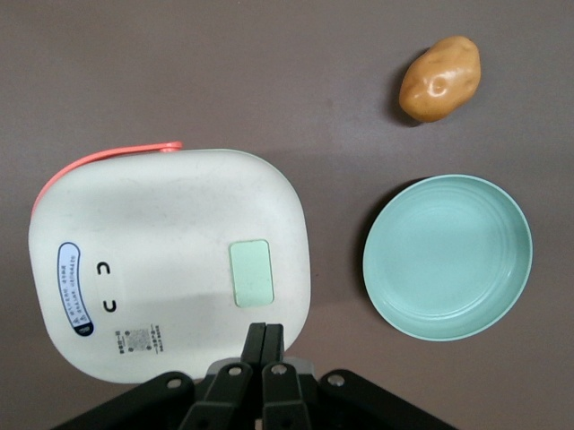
Q1. what is distance between the button at column 250, row 272 and the rice cooker at column 170, row 259
Roughly is fine.
A1. roughly 5 centimeters

Q2. what is distance between the plate at column 447, row 255 and the surface at column 165, row 296
Roughly is fine.
A2. roughly 33 centimeters

Q3. what is distance between the surface at column 150, row 162 and the surface at column 161, row 91
Roughly is fine.
A3. roughly 19 centimeters

Q4. what is distance between the surface at column 14, row 280 and the surface at column 494, row 348
Roughly is fine.
A4. roughly 60 centimeters

Q5. what is distance between the surface at column 292, row 160 and the surface at column 186, row 253
Roughly is fine.
A5. roughly 21 centimeters

Q6. the depth at the rice cooker at column 170, row 259? Roughly is fine.
A6. 22 centimeters, roughly.

